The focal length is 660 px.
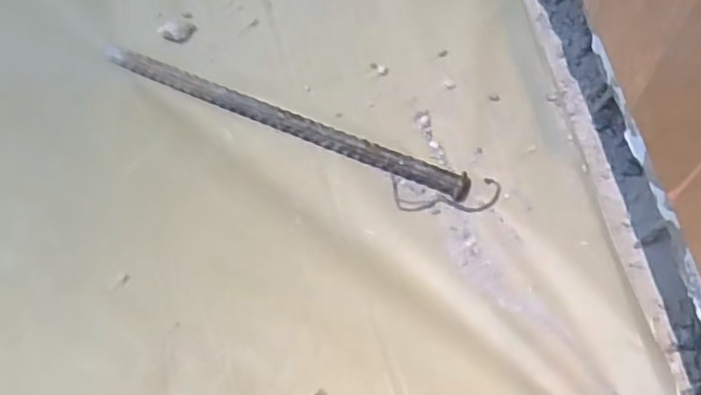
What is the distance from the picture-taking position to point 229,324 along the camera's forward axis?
44.8 centimetres

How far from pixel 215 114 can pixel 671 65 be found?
0.36 metres

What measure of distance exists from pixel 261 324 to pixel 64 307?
0.445 feet

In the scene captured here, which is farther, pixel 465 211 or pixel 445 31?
pixel 445 31

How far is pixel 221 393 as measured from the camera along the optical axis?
0.43 metres

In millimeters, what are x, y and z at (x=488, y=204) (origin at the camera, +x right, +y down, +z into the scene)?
(106, 5, 503)

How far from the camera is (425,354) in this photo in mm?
442

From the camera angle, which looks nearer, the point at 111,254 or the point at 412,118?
the point at 111,254

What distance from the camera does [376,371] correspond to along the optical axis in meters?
0.43

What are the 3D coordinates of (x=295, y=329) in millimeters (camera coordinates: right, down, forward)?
(-37, 90, 447)

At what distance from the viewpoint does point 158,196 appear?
51.0 centimetres

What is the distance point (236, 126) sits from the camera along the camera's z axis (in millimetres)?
542

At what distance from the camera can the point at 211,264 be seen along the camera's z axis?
47.6 cm

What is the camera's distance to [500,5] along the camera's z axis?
1.895ft

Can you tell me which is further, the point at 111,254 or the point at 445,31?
the point at 445,31

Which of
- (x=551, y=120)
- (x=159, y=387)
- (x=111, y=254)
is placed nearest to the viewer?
(x=159, y=387)

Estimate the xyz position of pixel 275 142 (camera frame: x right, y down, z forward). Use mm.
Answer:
(-61, -45, 536)

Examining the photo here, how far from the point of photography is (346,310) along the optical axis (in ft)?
1.49

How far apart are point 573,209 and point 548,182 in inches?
1.13

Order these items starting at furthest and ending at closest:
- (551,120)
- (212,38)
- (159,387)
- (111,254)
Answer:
(212,38), (551,120), (111,254), (159,387)

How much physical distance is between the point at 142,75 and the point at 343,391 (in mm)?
327

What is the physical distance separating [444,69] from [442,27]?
41 mm

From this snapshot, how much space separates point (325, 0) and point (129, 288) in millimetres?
312
